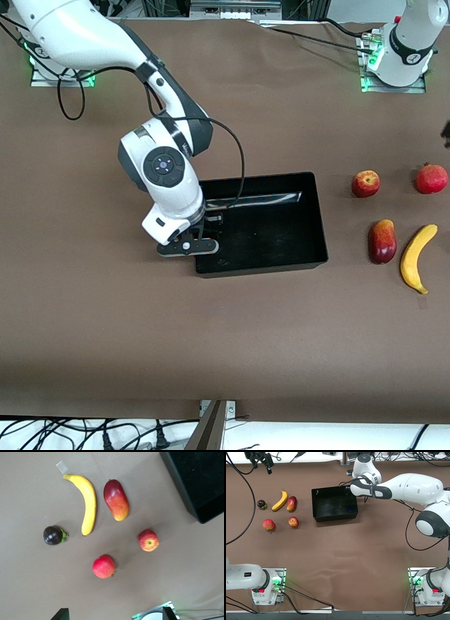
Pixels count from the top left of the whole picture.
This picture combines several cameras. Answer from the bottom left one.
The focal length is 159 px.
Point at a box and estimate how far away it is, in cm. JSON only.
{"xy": [215, 480], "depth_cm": 49.5}
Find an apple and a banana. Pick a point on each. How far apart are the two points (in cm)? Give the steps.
Apple: at (148, 540), depth ≈ 50.4 cm
Banana: at (88, 502), depth ≈ 47.4 cm
Gap in the image plane ≈ 21.7 cm
Depth gap = 50.4 − 47.4 = 3.0 cm
Straight-line distance = √(gap in the image plane² + depth gap²) = √(21.7² + 3.0²) = 21.9 cm
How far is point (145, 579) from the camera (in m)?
0.64
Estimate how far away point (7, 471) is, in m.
0.46
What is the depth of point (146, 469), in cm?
47.3
